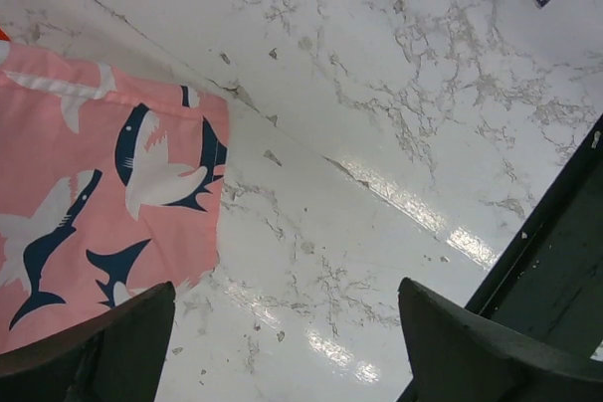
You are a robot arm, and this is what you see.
lateral move to align with the pink shark-print shorts at <98, 163> (cm; count right as positive)	-14.6
TCP advance needed to reach the pink shark-print shorts at <98, 163> (cm)	15.4
